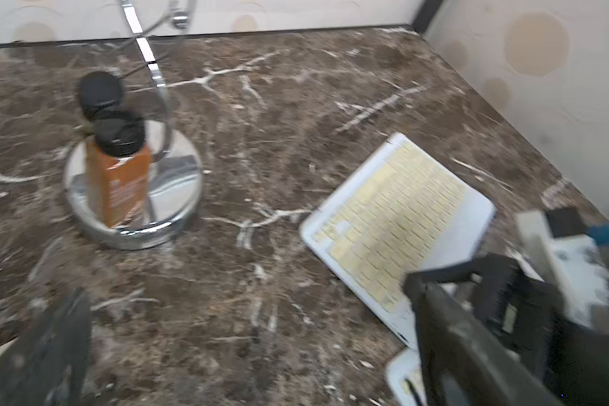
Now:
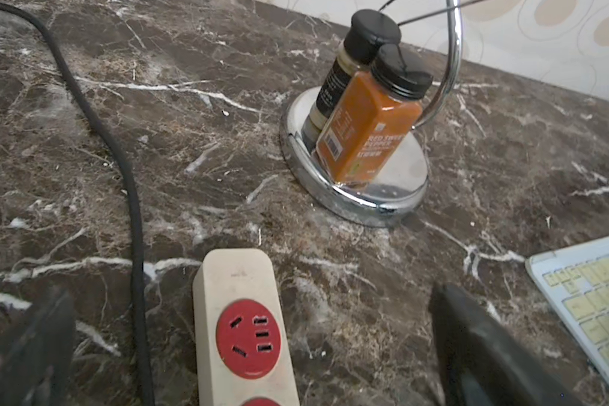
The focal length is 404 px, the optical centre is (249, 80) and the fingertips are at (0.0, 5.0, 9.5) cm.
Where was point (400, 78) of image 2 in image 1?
[112, 142]
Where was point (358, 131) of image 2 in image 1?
[103, 189]
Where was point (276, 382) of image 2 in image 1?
out of view
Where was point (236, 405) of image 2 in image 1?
out of view
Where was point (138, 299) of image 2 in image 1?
out of view
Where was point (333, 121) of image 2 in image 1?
[89, 179]
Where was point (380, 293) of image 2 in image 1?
[162, 305]
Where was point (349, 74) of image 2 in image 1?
[89, 135]
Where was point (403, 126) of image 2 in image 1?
[137, 171]
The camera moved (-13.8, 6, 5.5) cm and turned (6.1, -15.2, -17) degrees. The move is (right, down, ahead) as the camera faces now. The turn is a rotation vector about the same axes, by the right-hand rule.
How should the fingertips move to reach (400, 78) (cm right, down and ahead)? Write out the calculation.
Same point in image 1: (112, 142)
Lens distortion: small
With the camera's turn undone = (112, 142) rotated by (-6.1, 15.2, 17) degrees = (204, 156)
Shift in x = 204 - 400 = -196 px
Pixels from centre = 204 - 249 = -45 px
Depth = (focal length · move right - pixels from centre · move ahead) / shift = (404 · (-13.8) - (-45) · 5.5) / (-196) = (-5575.2 - (-247.5)) / (-196) = -5327.7 / (-196) = 27.2 cm
Right of the camera = (x - centre x) · depth / focal length = (400 - 249) · 27.2 / 404 = 10.2 cm
Down from the camera = (y - centre y) · depth / focal length = (78 - 80) · 27.2 / 404 = -0.1 cm
From the fingertips = (right, down, depth) - fingertips = (10.2, -0.1, 27.2) - (0.0, 5.0, 9.5) = (10.2, -5.1, 17.7) cm
If I closed now, would that point be between the fingertips? no
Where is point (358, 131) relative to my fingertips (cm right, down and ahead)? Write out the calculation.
Same point in image 1: (103, 189)
Lens distortion: small
With the camera's turn undone = (103, 189) rotated by (-6.1, 15.2, 17) degrees = (182, 196)
Shift in x = 182 - 358 = -176 px
Pixels from centre = 182 - 249 = -67 px
Depth = (focal length · move right - pixels from centre · move ahead) / shift = (404 · (-13.8) - (-67) · 5.5) / (-176) = (-5575.2 - (-368.5)) / (-176) = -5206.7 / (-176) = 29.6 cm
Right of the camera ≈ 8.0 cm
Down from the camera ≈ 3.5 cm
From the fingertips = (right, down, depth) - fingertips = (8.0, 3.5, 29.6) - (0.0, 5.0, 9.5) = (8.0, -1.5, 20.1) cm
If I closed now, would that point be between the fingertips? no
